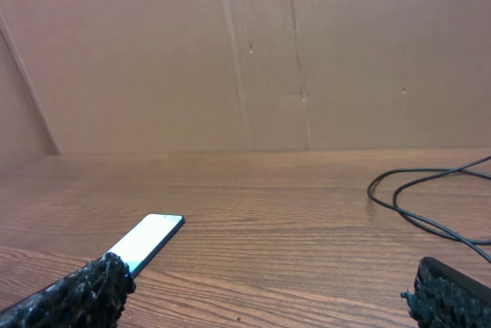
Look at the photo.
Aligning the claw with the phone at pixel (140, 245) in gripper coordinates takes 0.19 m to the left and 0.21 m down.
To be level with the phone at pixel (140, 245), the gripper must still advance 0.26 m.
